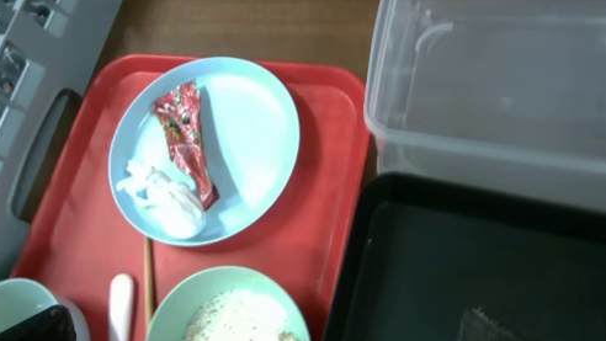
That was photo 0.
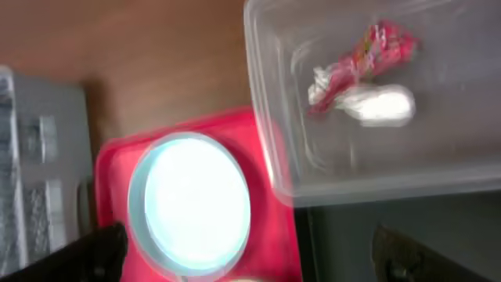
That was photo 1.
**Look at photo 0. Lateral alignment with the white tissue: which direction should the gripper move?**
left

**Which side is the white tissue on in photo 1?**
right

